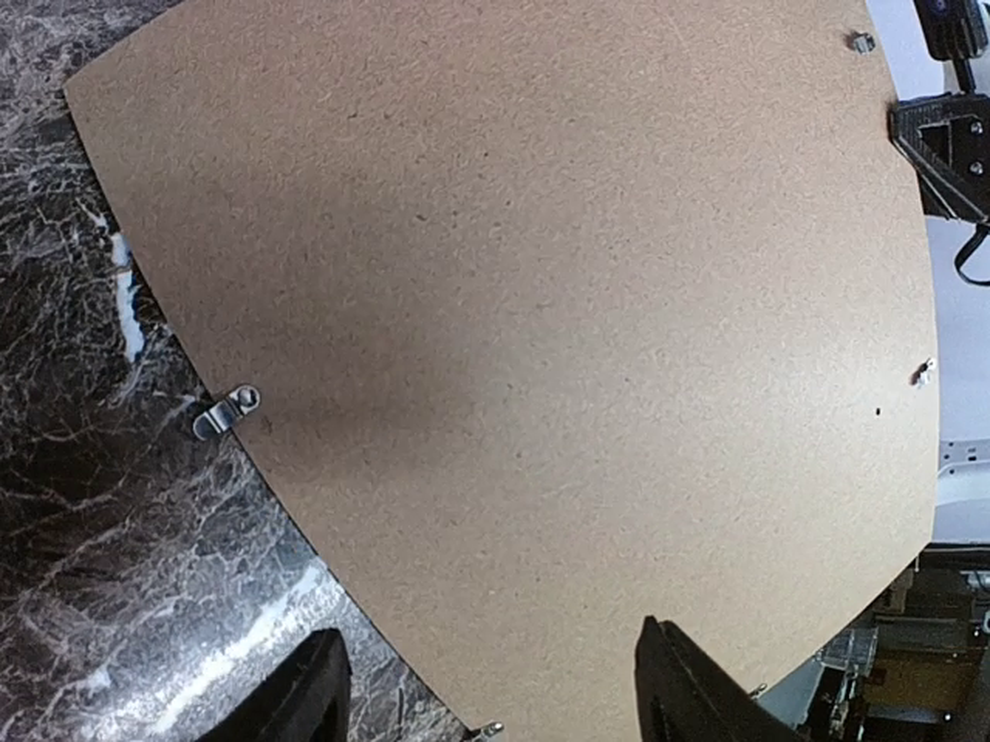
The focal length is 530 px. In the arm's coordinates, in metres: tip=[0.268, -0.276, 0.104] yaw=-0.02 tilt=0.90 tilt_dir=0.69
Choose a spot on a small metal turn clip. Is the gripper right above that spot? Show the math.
Small metal turn clip: pixel (211, 424)
Going straight down, the gripper lands at: (298, 566)
Gap right in the image ≈ -0.030 m
Gap up in the image ≈ 0.045 m
Image right, in the arm's axes = (cos(yaw), sin(yaw)) = (cos(-0.02), sin(-0.02)) = (1.000, -0.020)
Image up, in the arm's axes = (-sin(yaw), cos(yaw)) = (0.020, 1.000)
Move = gap right × image right + gap up × image up = -0.030 × (1.000, -0.020) + 0.045 × (0.020, 1.000) = (-0.029, 0.046) m
Goal = tip + move = (0.268, -0.276) + (-0.029, 0.046) = (0.239, -0.230) m
Length of the move = √((-0.029)² + 0.046²) = 0.054 m
Lined up (within 0.02 m)? 0.054 ≥ 0.02, so no
